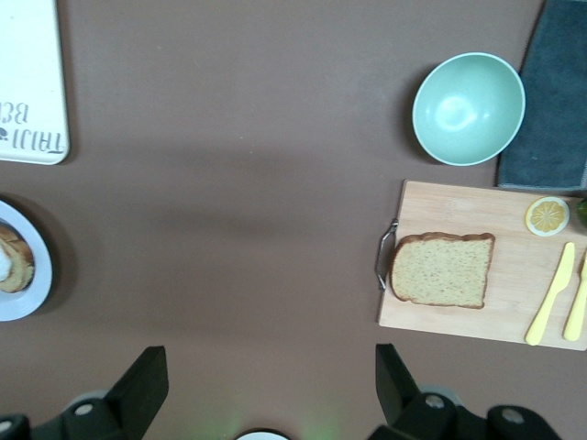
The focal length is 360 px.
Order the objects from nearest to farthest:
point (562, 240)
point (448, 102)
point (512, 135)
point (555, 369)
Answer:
point (512, 135)
point (448, 102)
point (562, 240)
point (555, 369)

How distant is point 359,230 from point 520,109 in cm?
25.7

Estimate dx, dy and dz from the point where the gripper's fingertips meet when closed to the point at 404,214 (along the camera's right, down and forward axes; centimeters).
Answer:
(16.8, -6.9, 35.2)

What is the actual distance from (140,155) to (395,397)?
511 millimetres

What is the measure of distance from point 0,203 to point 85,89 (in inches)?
8.52

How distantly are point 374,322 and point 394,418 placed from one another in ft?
1.586

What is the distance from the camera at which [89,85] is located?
0.504 metres

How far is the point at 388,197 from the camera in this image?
520mm

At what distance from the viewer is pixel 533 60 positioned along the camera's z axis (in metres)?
0.453

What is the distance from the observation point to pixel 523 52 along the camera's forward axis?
0.456 meters

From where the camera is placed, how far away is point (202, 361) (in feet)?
2.036

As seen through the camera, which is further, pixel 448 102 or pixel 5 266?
pixel 5 266

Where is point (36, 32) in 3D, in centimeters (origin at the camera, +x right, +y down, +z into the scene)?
(-35.8, -26.1, 48.7)

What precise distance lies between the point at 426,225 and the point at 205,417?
0.524 meters

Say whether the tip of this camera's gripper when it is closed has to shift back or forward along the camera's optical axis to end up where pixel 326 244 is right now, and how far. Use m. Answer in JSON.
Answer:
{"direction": "forward", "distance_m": 0.382}

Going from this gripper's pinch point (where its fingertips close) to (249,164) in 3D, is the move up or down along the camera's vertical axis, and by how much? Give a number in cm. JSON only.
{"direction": "up", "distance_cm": 14.3}

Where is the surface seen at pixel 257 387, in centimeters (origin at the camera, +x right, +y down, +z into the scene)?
(-6.8, 29.5, 62.8)

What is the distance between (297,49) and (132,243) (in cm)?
38.6

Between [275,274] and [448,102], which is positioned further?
[275,274]

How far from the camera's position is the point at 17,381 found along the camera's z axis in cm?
66.3

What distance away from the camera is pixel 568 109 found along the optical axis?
1.535 ft

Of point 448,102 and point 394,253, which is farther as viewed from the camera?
point 394,253

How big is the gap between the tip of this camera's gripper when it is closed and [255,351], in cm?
47.6

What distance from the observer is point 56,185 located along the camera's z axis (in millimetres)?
549

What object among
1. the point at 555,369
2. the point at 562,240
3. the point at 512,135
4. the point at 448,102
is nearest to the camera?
the point at 512,135

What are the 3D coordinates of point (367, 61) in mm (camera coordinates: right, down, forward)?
(96, -213, 471)

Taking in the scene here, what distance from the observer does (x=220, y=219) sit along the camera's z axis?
546mm
